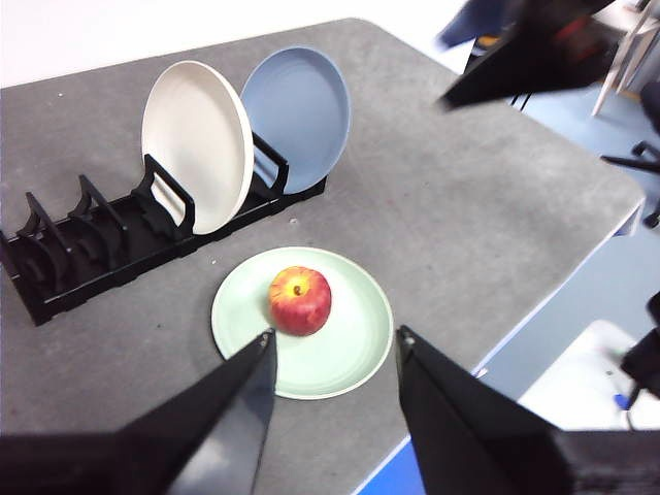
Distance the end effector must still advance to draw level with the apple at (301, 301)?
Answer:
330 mm
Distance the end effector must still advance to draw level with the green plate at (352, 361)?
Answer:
332 mm
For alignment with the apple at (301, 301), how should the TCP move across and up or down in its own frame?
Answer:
Left by 38 mm, down by 151 mm
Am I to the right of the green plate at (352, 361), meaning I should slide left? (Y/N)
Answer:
N
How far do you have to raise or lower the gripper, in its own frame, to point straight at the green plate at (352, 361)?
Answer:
Down by 225 mm
